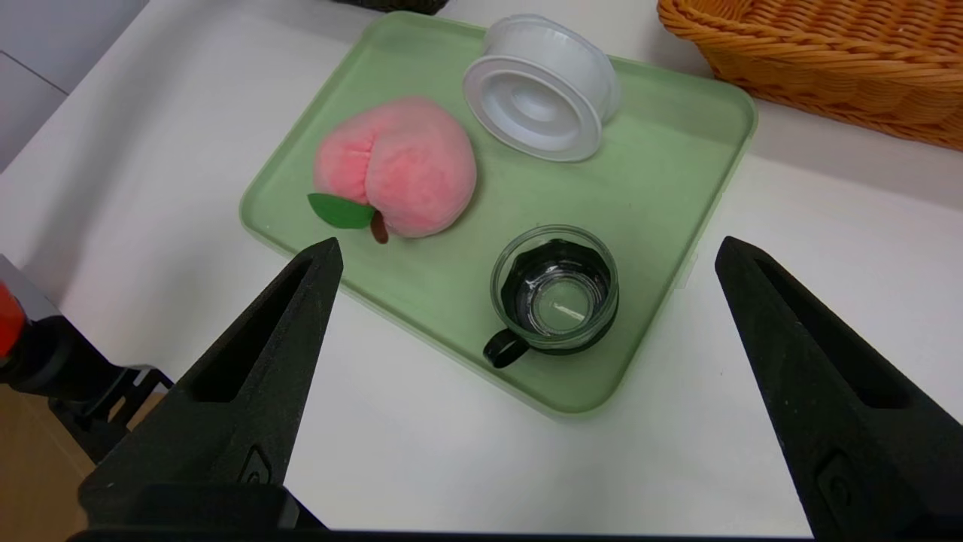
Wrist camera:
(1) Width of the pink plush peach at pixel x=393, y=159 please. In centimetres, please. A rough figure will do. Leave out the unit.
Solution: 11
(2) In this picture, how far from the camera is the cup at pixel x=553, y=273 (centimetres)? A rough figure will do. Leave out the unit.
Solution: 33
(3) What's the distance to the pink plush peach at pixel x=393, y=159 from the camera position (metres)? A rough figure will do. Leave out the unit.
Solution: 0.32
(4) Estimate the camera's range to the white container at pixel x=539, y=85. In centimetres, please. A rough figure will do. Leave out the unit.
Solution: 31
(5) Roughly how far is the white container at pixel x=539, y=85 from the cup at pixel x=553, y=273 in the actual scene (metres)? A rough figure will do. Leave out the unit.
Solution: 0.12
